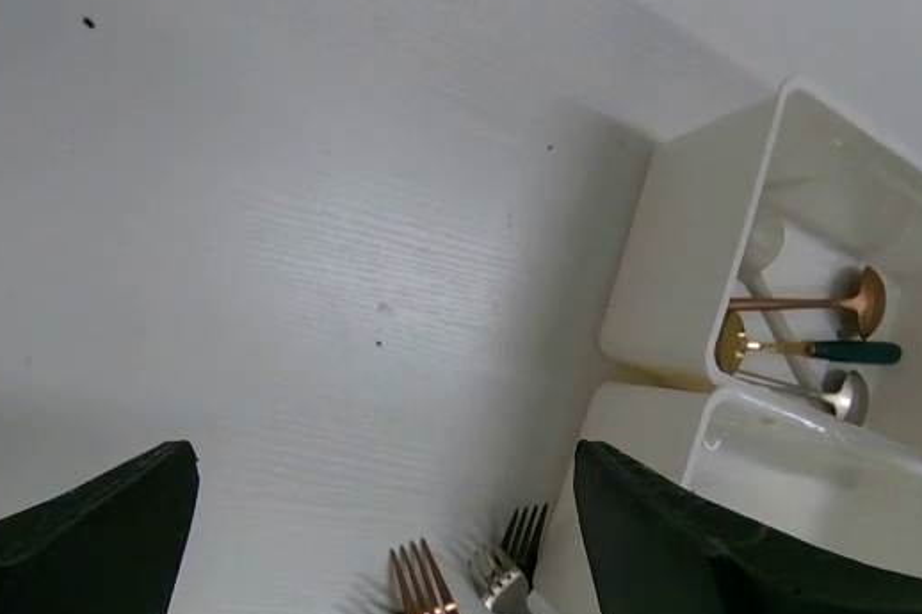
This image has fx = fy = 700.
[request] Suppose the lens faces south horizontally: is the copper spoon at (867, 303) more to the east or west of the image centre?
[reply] west
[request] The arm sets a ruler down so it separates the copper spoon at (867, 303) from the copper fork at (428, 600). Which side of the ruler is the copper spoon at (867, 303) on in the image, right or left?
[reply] right
